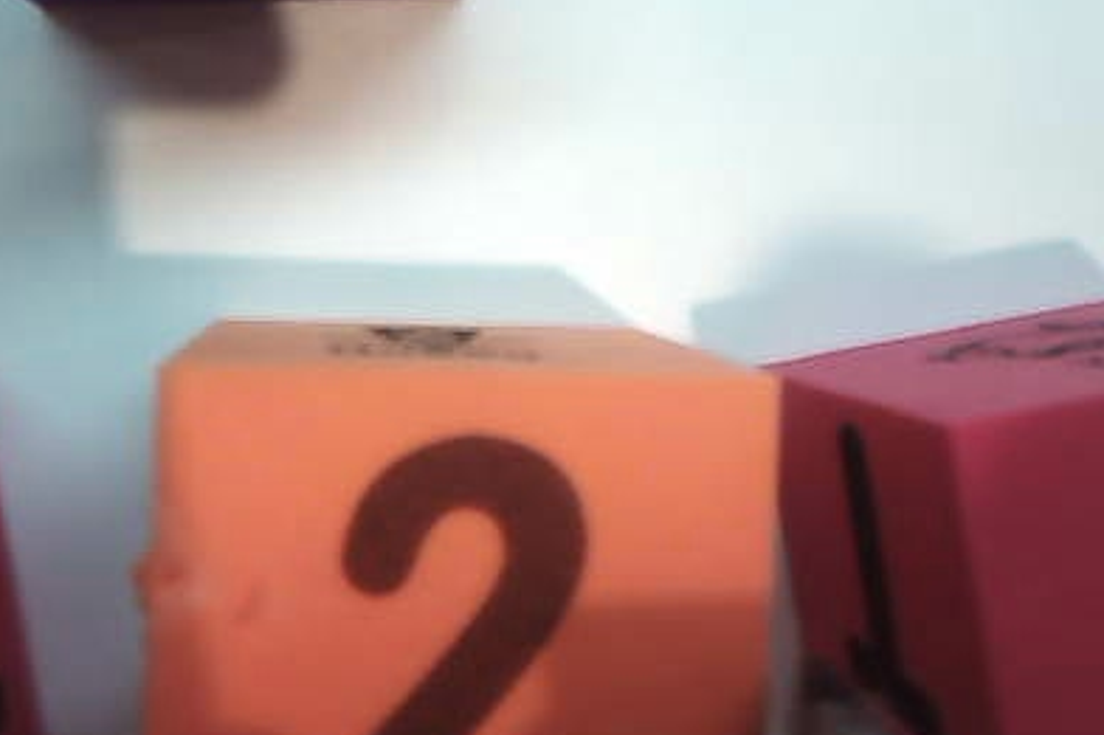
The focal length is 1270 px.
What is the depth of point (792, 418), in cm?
14.7
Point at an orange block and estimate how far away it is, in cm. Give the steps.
Position in the image: (460, 573)
Opposite edges: (145, 595), (770, 595)
Size in the image = 770 - 145 = 625 px
Real size ≈ 5.0 cm
Depth = focal length · real size / size in the image = 1270 · 5.0 / 625 = 10.2 cm
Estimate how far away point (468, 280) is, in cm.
15.4
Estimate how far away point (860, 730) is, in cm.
8.8
